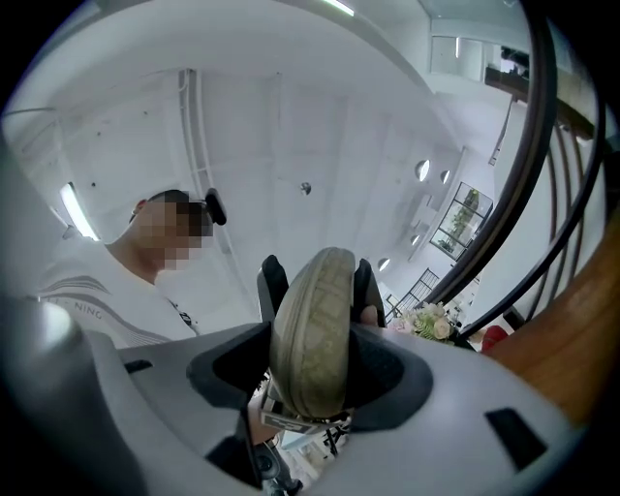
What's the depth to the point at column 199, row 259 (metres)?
2.393
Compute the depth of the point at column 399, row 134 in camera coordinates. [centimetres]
282.6
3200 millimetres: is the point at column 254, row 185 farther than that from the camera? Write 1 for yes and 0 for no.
0
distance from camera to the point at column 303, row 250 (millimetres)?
3871
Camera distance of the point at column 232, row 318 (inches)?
153.5
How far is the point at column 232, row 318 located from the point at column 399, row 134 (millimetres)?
6938
